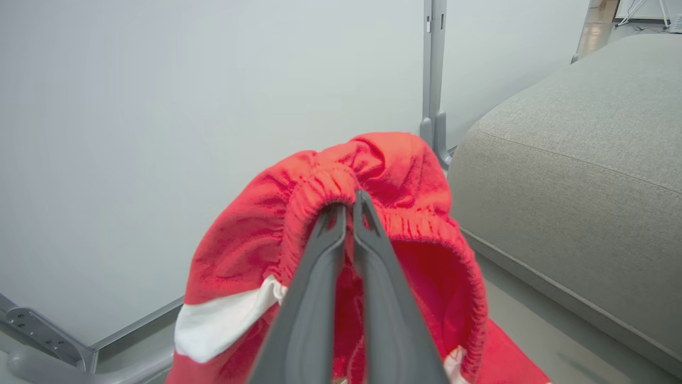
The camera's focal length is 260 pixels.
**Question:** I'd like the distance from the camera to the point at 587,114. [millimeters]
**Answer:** 409 millimeters

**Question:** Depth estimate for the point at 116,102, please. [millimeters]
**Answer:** 371 millimeters

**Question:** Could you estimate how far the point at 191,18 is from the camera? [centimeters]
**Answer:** 37.9 centimeters

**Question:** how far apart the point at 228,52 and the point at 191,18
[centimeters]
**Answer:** 6.8 centimeters

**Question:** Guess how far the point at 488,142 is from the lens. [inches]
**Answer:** 18.3 inches

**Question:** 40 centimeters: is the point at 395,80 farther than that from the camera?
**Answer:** yes

